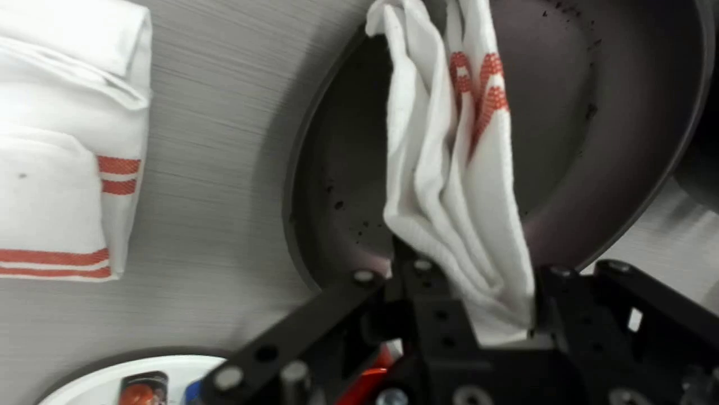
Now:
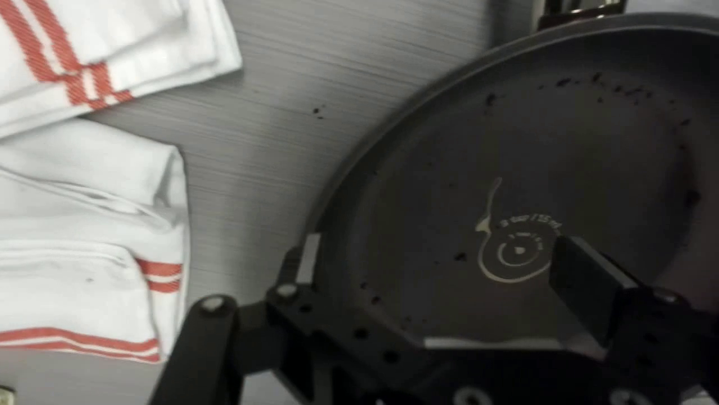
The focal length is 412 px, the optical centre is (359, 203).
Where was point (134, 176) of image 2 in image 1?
[99, 41]
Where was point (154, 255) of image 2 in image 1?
[111, 147]
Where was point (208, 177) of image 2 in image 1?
[180, 56]
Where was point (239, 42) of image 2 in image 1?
out of view
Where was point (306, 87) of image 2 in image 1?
out of view
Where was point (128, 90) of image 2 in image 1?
out of view
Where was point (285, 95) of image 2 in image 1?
out of view
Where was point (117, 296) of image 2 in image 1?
[61, 197]
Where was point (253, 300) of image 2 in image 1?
[217, 205]
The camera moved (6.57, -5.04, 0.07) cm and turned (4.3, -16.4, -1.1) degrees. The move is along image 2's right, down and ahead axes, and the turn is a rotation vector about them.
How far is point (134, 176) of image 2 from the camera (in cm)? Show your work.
In image 1: (99, 41)
Lens distortion: small
Without the rotation = (99, 41) rotated by (-4.3, 16.4, 1.1) degrees = (248, 89)
Parallax in x = 248 - 134 = 114 px
Pixels from centre = 248 - 359 = -111 px
Depth = (focal length * move right - pixels from centre * move ahead) / parallax = (412 * 6.57 - (-111) * 0.07) / 114 = (2706.84 - (-7.77)) / 114 = 2714.61 / 114 = 23.8 cm
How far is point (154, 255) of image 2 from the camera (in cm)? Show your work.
In image 1: (111, 147)
Lens distortion: small
Without the rotation = (111, 147) rotated by (-4.3, 16.4, 1.1) degrees = (253, 180)
Parallax in x = 253 - 154 = 99 px
Pixels from centre = 253 - 359 = -106 px
Depth = (focal length * move right - pixels from centre * move ahead) / parallax = (412 * 6.57 - (-106) * 0.07) / 99 = (2706.84 - (-7.42)) / 99 = 2714.26 / 99 = 27.4 cm
